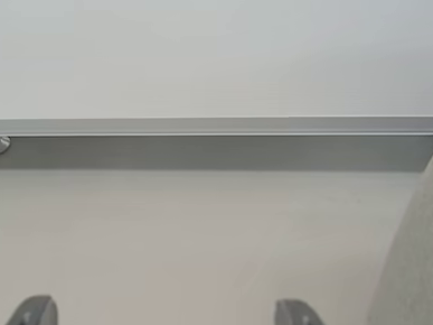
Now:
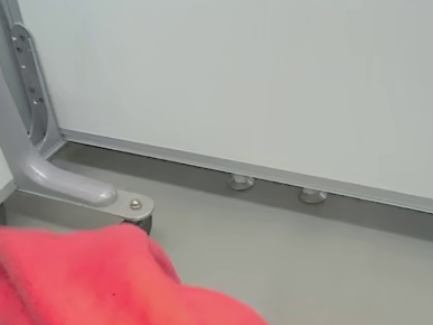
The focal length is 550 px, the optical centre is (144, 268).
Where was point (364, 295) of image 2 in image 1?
[54, 246]
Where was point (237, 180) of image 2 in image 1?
out of view
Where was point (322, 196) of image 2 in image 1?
[5, 143]
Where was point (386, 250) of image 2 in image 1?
[76, 188]
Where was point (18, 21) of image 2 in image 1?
out of view
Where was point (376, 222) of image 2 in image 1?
[64, 159]
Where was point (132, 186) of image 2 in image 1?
out of view
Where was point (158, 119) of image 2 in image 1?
out of view
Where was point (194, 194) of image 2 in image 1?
out of view
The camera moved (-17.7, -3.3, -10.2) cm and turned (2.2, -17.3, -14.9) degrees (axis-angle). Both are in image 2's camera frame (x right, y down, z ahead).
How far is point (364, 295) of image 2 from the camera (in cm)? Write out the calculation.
In image 1: (54, 246)
Lens distortion: small
With the camera's turn undone = (54, 246) rotated by (-2.2, 17.3, 14.9) degrees = (225, 266)
Parallax in x = 225 - 364 = -139 px
Pixels from centre = 225 - 144 = 81 px
Depth = (focal length × move right - pixels from centre × move ahead) / parallax = (550 × (-17.7) - 81 × (-10.2)) / (-139) = (-9735 - (-826.2)) / (-139) = -8908.8 / (-139) = 64.1 cm
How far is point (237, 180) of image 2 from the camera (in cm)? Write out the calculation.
In image 1: out of view, so can't triangulate
Estimated depth ≈ 80.4 cm
